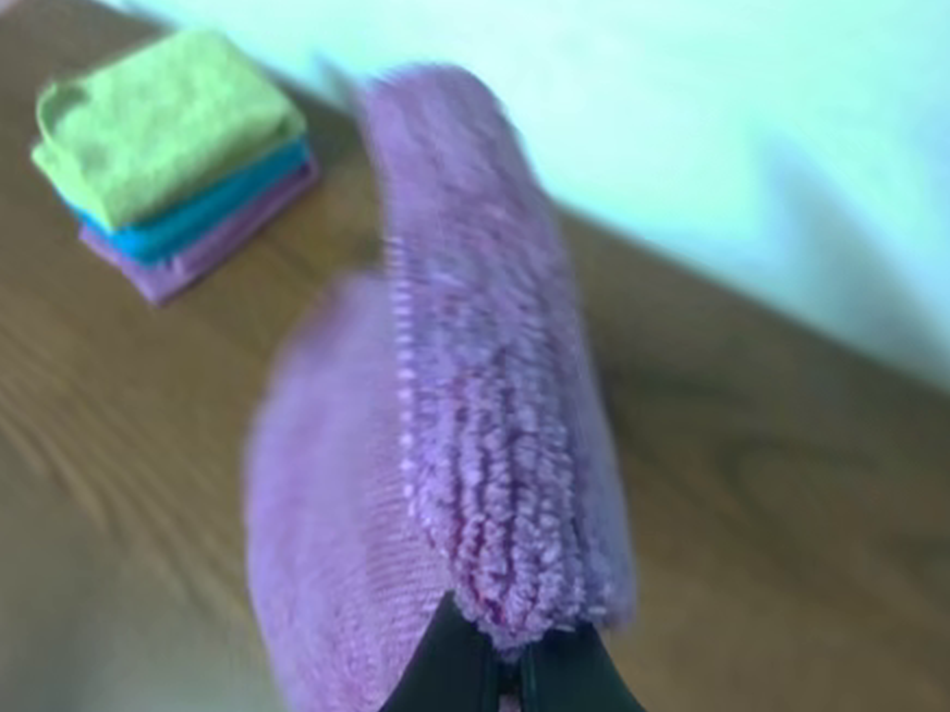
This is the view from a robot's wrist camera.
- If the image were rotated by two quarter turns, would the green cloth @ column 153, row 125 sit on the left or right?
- Right.
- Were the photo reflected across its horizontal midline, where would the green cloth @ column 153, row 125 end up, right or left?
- Left.
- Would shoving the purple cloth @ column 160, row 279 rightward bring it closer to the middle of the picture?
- Yes.
